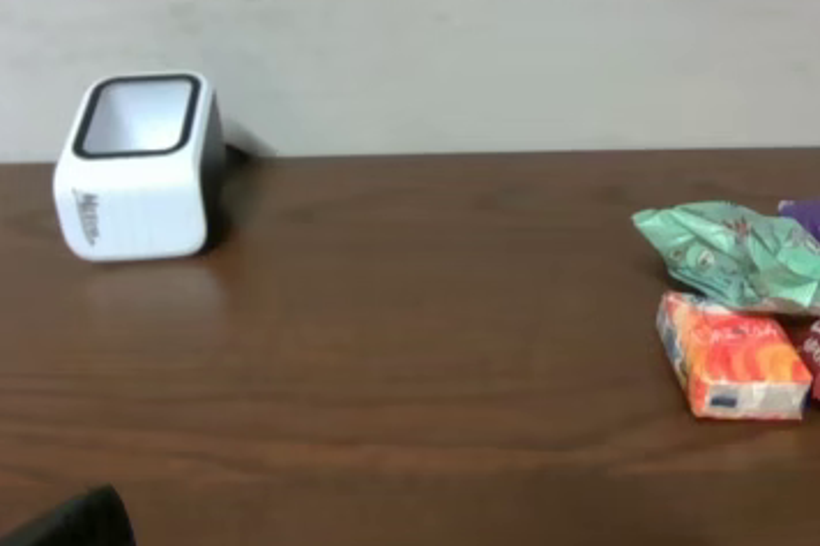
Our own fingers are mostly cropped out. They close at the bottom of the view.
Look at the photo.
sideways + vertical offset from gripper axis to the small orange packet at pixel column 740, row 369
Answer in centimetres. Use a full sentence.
To line the gripper up with the small orange packet at pixel column 740, row 369 in its own frame, it should move 11.1 cm to the right and 11.1 cm down.
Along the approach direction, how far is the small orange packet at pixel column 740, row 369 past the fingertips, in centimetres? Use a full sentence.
The small orange packet at pixel column 740, row 369 lies ahead of the gripper tips, along the gripper axis, by 21.5 cm.
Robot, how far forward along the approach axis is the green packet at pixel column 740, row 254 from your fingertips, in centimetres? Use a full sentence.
Looking down the gripper's axis, the fingertips are behind the green packet at pixel column 740, row 254 by 27.4 cm.
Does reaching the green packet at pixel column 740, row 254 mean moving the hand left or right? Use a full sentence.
From the hand's current position, the green packet at pixel column 740, row 254 is to the right.
